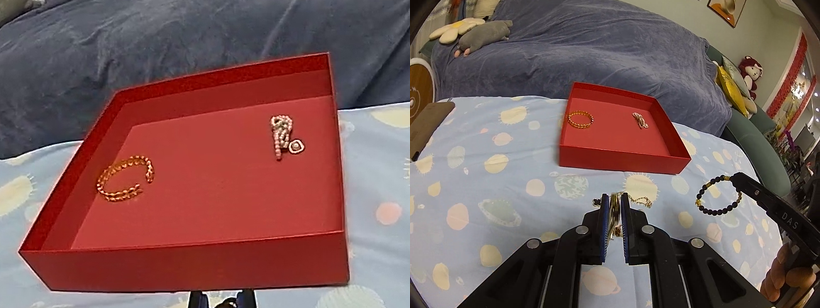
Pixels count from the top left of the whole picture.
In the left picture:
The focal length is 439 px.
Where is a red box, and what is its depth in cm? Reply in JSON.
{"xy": [200, 267], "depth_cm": 27.9}
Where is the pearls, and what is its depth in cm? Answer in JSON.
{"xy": [285, 138], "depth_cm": 38.8}
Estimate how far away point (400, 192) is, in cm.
31.7
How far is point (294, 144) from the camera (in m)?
0.39
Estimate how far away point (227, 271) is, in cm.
27.7
